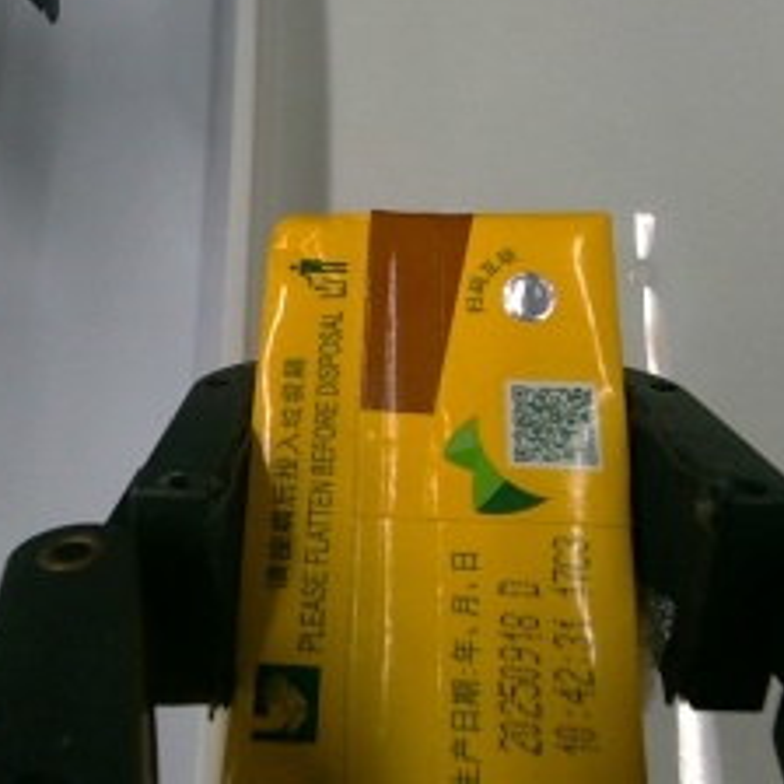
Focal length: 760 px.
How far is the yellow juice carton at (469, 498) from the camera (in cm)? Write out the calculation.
Actual size ≈ 3.7 cm
Endpoints: (250, 498), (628, 498)
Apparent size = 628 − 250 = 378 px
Distance = focal length × actual size / apparent size = 760 × 3.7 / 378 = 7.4 cm
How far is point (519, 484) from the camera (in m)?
0.07
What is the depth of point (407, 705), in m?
0.07
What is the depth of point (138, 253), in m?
0.21
